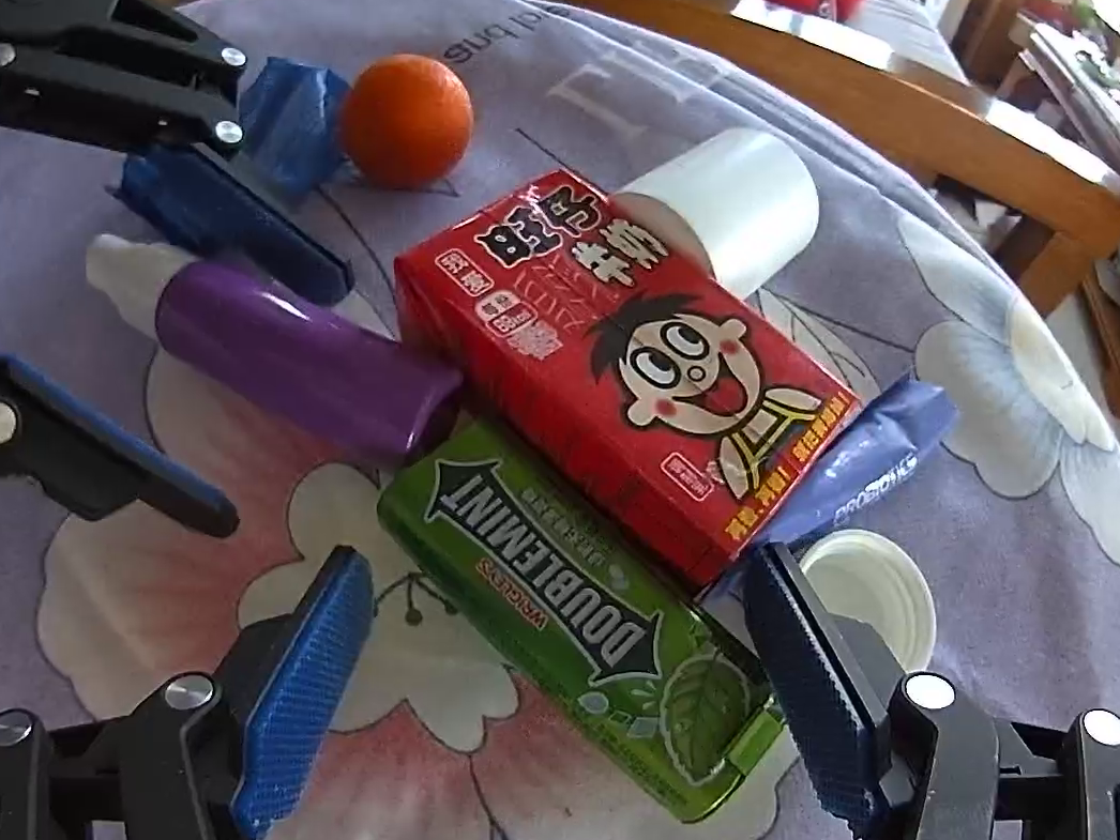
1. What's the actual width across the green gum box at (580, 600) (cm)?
2.9 cm
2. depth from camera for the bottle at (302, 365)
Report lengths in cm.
12.8 cm
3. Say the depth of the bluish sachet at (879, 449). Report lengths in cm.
14.1 cm
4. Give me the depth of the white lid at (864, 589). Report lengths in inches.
4.8 in
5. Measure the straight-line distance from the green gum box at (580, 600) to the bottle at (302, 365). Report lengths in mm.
71 mm
